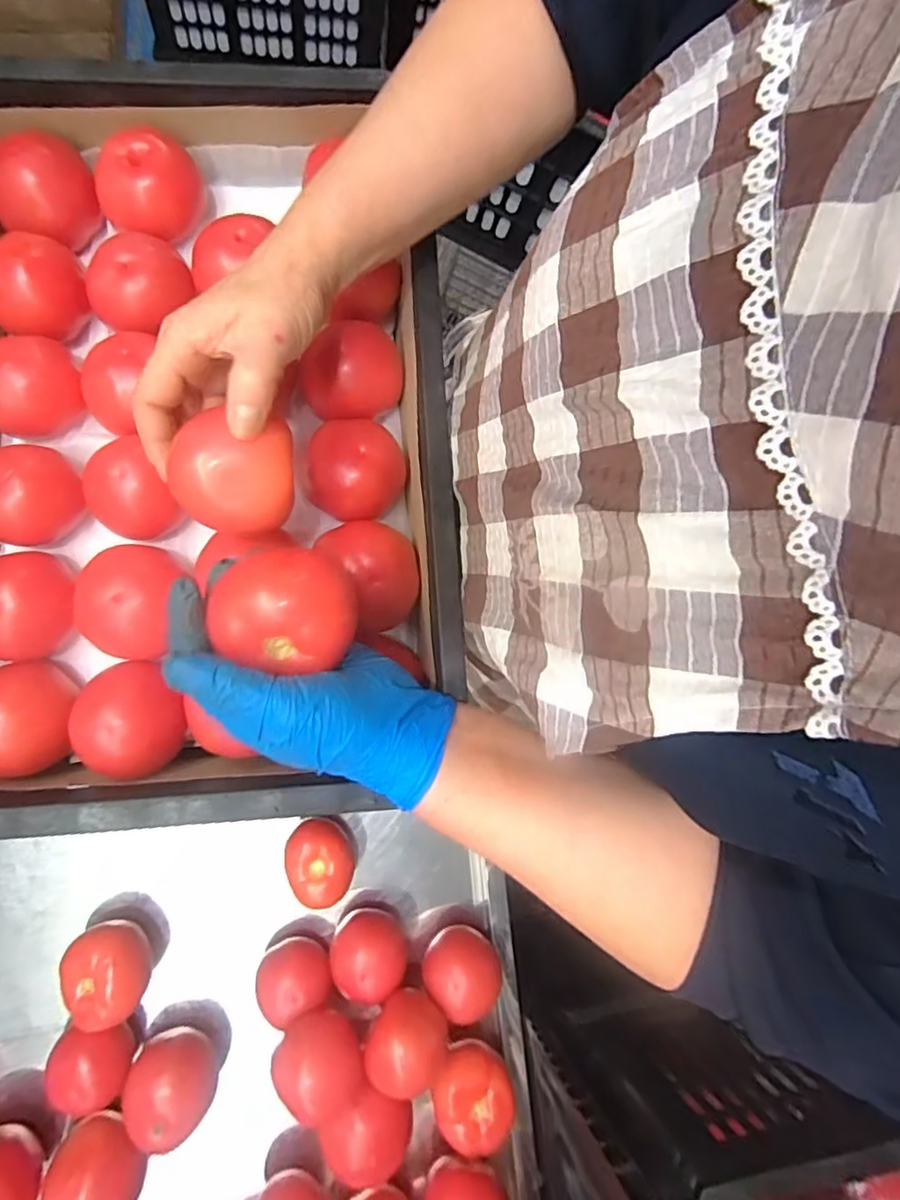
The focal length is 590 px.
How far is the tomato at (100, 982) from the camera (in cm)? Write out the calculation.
Edges: (106, 921), (106, 1031)
True size ≈ 9.5 cm
Size in the image = 1031 − 921 = 110 px
Depth = focal length × true size ÷ size in the image = 590 × 9.5 ÷ 110 = 51.0 cm
